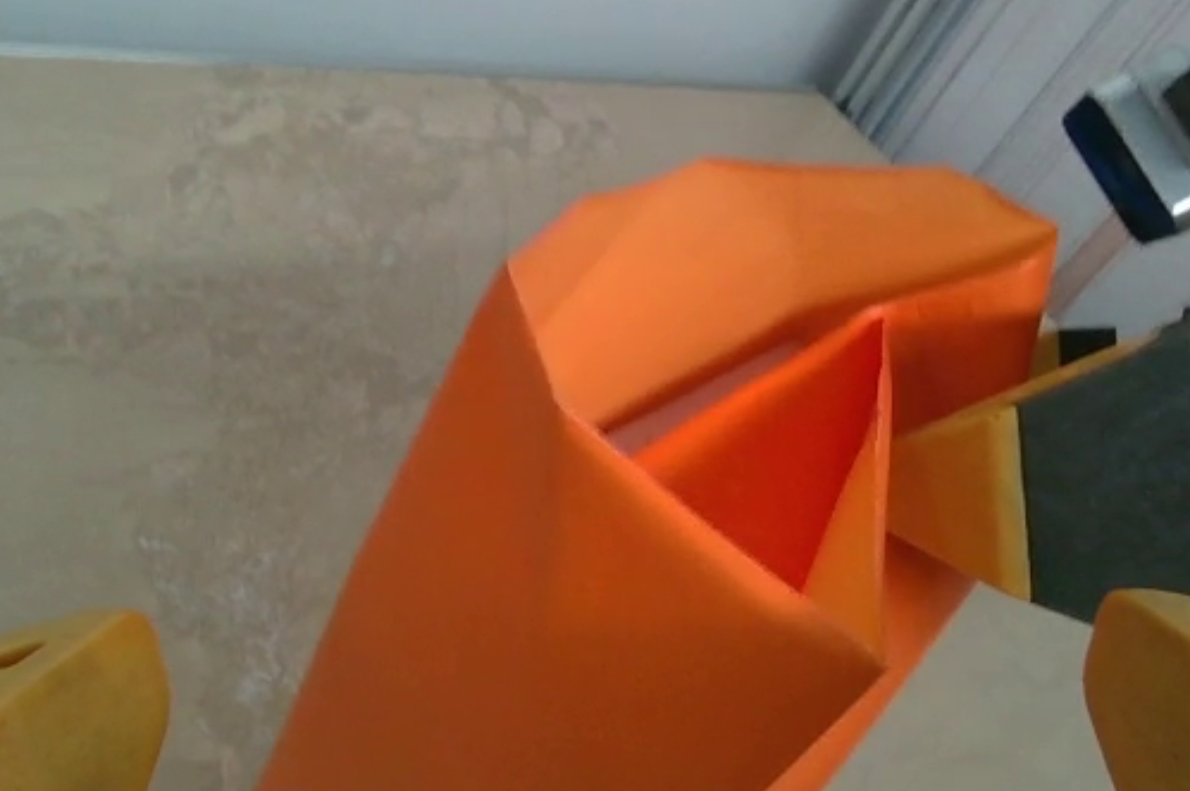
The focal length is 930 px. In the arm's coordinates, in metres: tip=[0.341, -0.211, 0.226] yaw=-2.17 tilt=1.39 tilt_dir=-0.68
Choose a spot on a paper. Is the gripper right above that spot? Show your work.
Paper: pixel (571, 642)
Going straight down, the gripper lands at: (518, 767)
Gap right in the image ≈ 0.001 m
Gap up in the image ≈ 0.008 m
Image right, in the arm's axes = (cos(yaw), sin(yaw)) = (cos(-2.17), sin(-2.17)) = (-0.564, -0.826)
Image up, in the arm's axes = (-sin(yaw), cos(yaw)) = (0.826, -0.564)
Move = gap right × image right + gap up × image up = 0.001 × (-0.564, -0.826) + 0.008 × (0.826, -0.564) = (0.006, -0.005) m
Goal = tip + move = (0.341, -0.211) + (0.006, -0.005) = (0.347, -0.216) m
Distance to move = √(0.006² + (-0.005)²) = 0.008 m
Lined up (within 0.02 m)? 0.008 < 0.02, so yes
